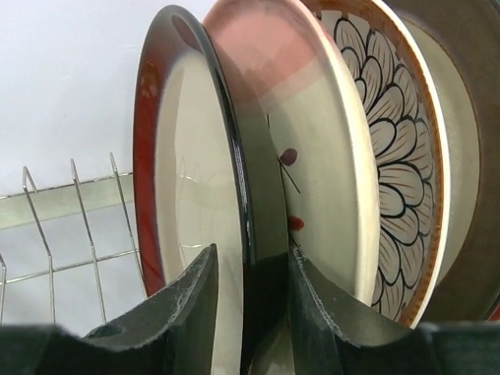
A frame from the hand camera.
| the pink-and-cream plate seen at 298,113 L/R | Right |
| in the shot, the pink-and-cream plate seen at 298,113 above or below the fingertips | Above |
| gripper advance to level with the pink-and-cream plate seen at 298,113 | 1.5 inches |
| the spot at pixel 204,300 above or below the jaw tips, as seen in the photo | Below |
